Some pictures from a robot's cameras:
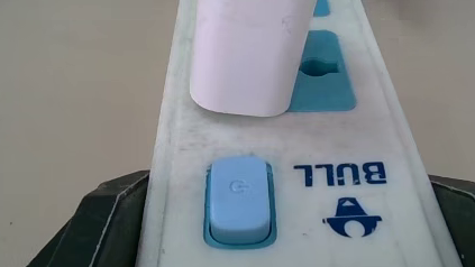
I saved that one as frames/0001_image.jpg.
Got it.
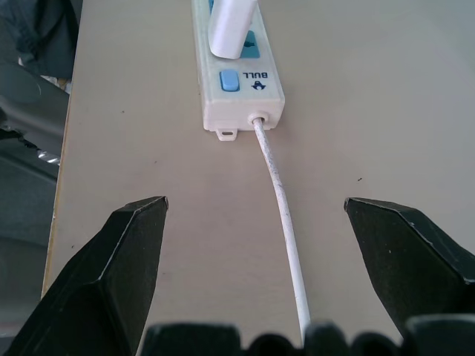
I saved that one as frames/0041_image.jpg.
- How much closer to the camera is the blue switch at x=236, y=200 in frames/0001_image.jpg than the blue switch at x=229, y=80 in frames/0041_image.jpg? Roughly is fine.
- 5 inches
